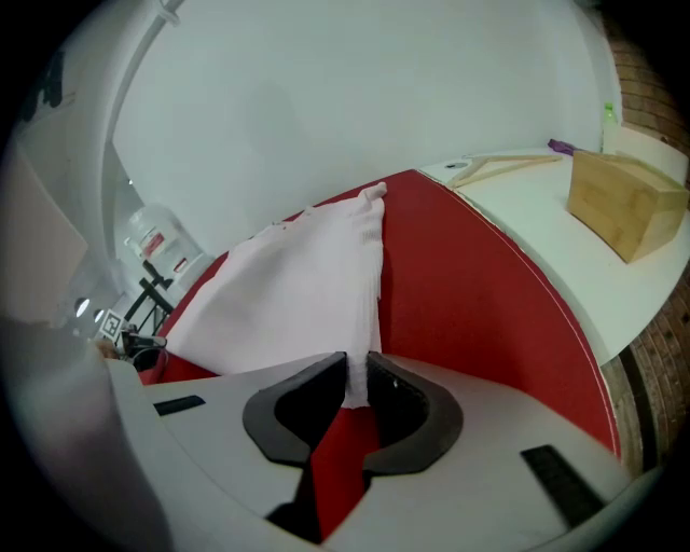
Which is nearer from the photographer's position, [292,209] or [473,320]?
[473,320]

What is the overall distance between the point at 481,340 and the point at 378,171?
0.595 m

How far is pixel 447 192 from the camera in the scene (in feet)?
0.845

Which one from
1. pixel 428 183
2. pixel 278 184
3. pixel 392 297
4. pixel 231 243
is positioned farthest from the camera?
pixel 231 243

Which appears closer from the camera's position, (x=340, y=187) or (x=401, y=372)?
(x=401, y=372)

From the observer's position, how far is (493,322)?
9.2cm

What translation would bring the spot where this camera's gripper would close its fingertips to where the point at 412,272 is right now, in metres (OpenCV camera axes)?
(0.069, -0.055, 0.053)

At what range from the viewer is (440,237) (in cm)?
17.8

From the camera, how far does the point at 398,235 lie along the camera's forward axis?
8.49 inches

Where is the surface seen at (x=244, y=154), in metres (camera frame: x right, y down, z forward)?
(-0.431, -0.478, 0.497)

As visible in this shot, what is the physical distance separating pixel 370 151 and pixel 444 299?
0.565 metres

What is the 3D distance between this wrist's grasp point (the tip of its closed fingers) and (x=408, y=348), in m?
0.049

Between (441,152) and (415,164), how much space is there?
0.102 metres

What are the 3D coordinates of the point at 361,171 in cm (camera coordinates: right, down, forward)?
(3.6, -36.6, 52.9)

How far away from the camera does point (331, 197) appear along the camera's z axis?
1.969 ft

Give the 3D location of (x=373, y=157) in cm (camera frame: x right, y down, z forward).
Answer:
(7.5, -40.1, 49.2)

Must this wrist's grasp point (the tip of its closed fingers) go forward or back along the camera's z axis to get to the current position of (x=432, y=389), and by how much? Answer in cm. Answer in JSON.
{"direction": "back", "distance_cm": 4.8}

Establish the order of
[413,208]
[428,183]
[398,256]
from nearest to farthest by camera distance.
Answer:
[398,256] < [413,208] < [428,183]

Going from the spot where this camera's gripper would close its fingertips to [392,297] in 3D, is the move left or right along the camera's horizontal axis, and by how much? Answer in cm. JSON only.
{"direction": "right", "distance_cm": 4.6}

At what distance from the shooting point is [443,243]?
170 millimetres

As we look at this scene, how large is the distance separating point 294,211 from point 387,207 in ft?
1.625

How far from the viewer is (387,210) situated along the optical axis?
0.288 m

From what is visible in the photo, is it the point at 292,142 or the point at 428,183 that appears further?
the point at 292,142

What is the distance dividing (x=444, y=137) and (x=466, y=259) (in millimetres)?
556

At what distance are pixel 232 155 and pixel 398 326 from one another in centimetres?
83.7

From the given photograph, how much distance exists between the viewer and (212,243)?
80.8 centimetres

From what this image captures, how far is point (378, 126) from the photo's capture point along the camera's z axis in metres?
0.421
